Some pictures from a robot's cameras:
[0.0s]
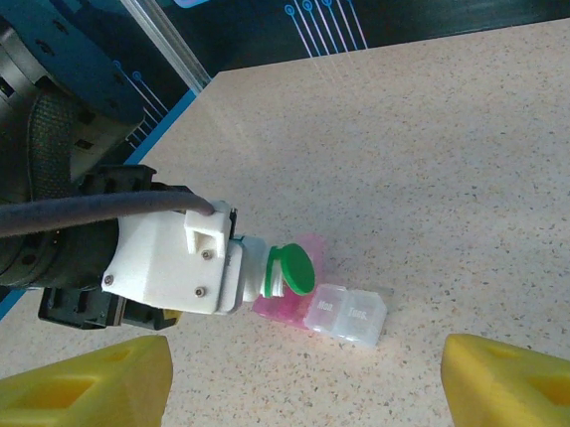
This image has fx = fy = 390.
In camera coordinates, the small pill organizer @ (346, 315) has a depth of 300 mm.
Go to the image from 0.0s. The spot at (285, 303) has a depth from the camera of 338 mm.
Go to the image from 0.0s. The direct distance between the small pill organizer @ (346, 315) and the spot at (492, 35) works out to 396 mm.
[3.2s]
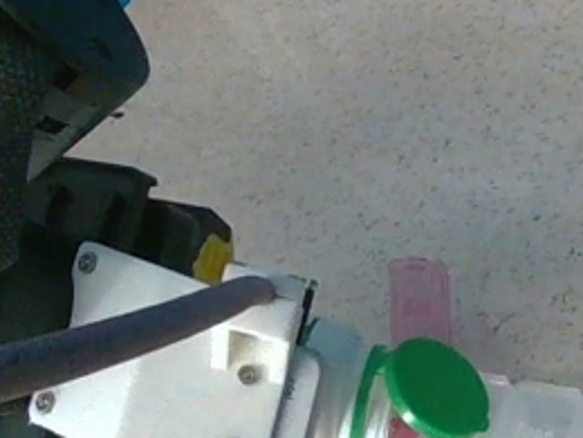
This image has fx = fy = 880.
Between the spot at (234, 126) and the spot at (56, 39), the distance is 401 mm.
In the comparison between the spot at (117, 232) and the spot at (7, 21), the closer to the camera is the spot at (7, 21).
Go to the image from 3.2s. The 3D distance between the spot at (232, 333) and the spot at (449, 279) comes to 174 mm.
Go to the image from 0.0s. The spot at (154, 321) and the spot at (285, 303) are 119 mm apart.
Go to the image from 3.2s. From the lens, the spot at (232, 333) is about 234 mm away.
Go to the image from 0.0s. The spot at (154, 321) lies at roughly 254 mm from the camera.
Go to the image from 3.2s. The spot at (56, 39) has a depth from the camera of 168 mm.
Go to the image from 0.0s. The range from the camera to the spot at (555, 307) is 250 mm.
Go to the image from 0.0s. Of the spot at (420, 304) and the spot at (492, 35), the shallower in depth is the spot at (420, 304).
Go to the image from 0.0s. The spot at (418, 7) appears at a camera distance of 499 mm.
